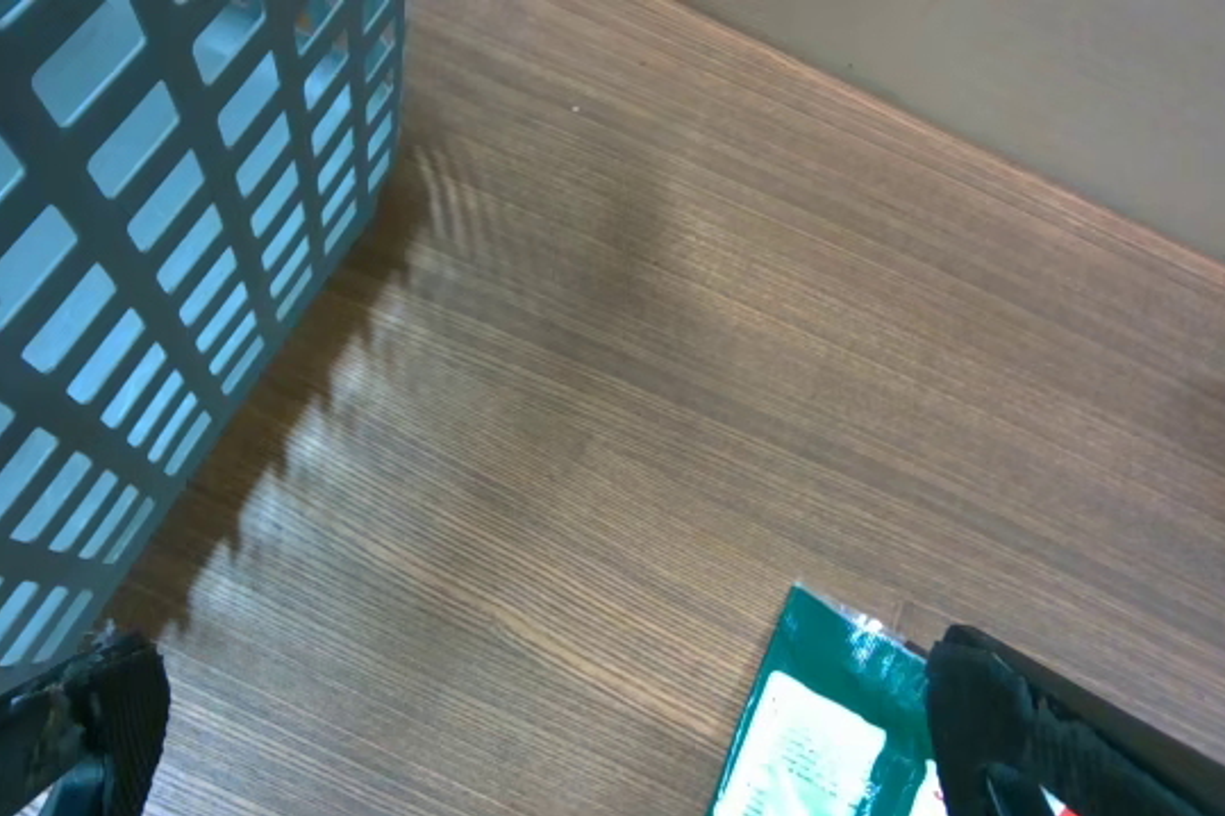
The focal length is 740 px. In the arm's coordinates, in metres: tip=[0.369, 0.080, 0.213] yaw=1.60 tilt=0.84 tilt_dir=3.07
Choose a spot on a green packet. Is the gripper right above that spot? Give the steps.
Green packet: pixel (830, 758)
Where the gripper would land: (486, 691)
Gap right in the image: about 0.141 m
Gap up in the image: about -0.024 m
Image right, in the arm's axes = (cos(yaw), sin(yaw)) = (cos(1.60), sin(1.60)) = (-0.029, 1.000)
Image up, in the arm's axes = (-sin(yaw), cos(yaw)) = (-1.000, -0.029)
Move = gap right * image right + gap up * image up = 0.141 * (-0.029, 1.000) + (-0.024) * (-1.000, -0.029) = (0.020, 0.142) m
Goal = tip + move = (0.369, 0.080) + (0.020, 0.142) = (0.389, 0.222) m
Distance to move = sqrt(0.020^2 + 0.142^2) = 0.143 m
Lined up (within 0.02 m)? 0.143 >= 0.02, so no
